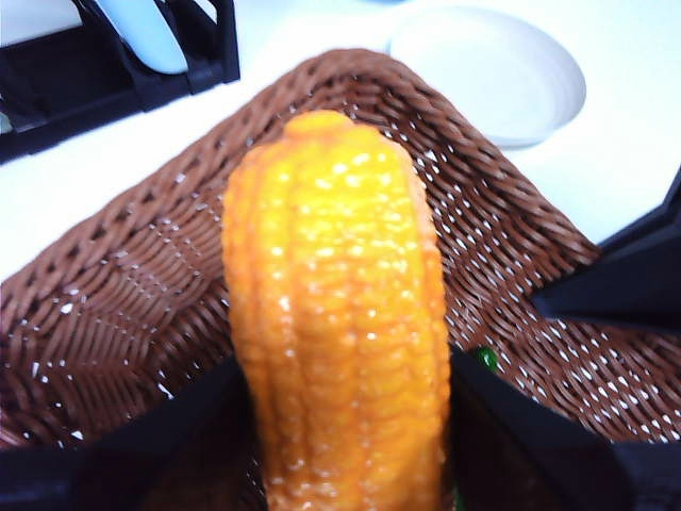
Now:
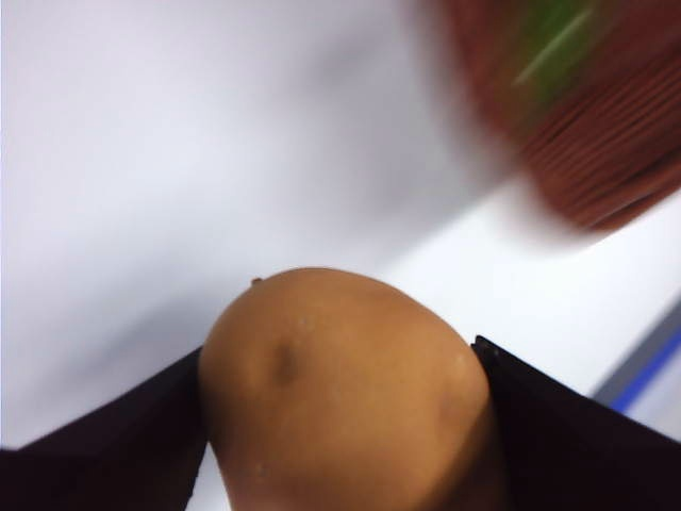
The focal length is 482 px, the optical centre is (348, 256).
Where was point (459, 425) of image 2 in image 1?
moved
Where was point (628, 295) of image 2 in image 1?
out of view
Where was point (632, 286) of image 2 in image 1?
out of view
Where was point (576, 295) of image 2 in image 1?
out of view
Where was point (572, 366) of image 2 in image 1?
out of view
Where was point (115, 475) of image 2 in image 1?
on the gripper
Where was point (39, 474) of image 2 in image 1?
on the gripper
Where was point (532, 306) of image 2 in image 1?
out of view
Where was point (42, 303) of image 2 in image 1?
out of view
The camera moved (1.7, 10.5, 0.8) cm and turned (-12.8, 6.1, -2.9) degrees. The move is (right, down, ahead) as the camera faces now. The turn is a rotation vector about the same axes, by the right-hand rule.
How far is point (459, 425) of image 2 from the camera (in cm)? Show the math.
Same point in image 1: it moved, so can't triangulate
Depth ~ 9.3 cm
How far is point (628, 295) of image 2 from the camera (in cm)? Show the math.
Same point in image 1: out of view, so can't triangulate
Depth ~ 35.2 cm
